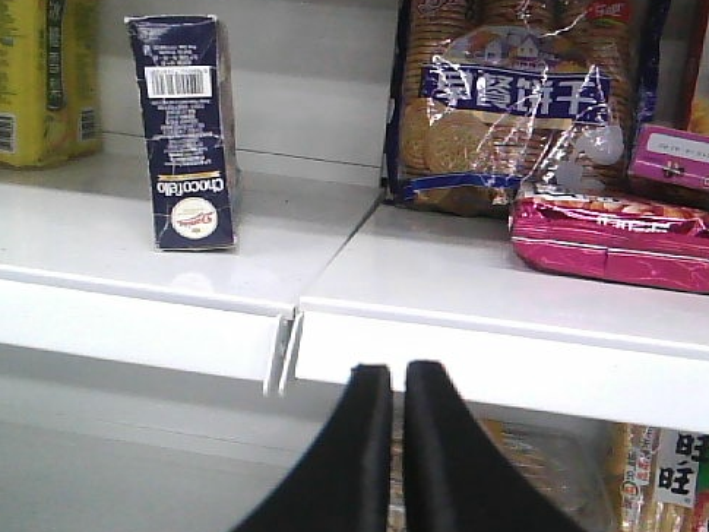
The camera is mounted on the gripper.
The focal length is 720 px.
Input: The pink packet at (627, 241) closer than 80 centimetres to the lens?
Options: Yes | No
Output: Yes
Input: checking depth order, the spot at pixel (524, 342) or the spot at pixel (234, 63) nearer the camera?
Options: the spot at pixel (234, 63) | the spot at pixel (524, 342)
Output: the spot at pixel (524, 342)
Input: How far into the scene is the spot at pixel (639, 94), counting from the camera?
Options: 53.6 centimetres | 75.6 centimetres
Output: 53.6 centimetres
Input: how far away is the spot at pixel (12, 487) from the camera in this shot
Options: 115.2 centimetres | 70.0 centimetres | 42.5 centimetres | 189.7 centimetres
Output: 70.0 centimetres
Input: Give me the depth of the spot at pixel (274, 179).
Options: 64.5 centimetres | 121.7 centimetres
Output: 64.5 centimetres
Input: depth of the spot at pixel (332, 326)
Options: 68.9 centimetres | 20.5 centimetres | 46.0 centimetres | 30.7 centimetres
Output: 30.7 centimetres
